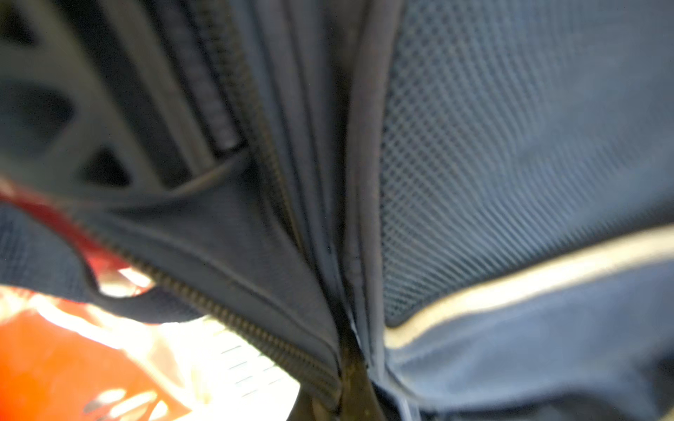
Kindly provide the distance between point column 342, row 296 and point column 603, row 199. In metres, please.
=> It comes to 0.081 m.
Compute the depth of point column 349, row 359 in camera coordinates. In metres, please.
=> Its depth is about 0.076 m.
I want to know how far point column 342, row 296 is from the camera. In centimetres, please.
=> Looks like 8.7 cm.
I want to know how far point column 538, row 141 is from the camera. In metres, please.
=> 0.055 m or so.
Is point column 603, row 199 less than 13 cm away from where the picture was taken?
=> yes
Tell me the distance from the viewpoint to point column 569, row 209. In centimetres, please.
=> 6.2 cm, roughly.
